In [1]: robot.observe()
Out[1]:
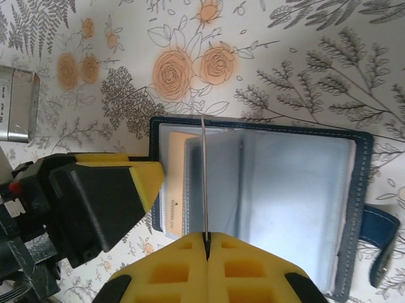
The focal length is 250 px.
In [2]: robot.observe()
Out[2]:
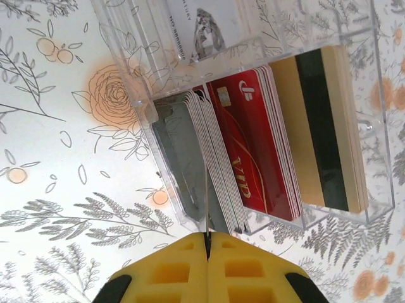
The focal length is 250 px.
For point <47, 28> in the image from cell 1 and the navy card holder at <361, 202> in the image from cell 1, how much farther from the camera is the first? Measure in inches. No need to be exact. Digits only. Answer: 6
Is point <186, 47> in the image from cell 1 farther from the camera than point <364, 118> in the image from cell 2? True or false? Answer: False.
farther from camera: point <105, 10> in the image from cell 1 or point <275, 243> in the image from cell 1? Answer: point <105, 10> in the image from cell 1
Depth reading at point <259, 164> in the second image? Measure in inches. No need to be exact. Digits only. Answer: 5
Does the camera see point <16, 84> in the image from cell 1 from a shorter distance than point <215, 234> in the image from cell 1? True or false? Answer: False.
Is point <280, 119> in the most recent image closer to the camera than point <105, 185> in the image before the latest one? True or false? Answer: True.
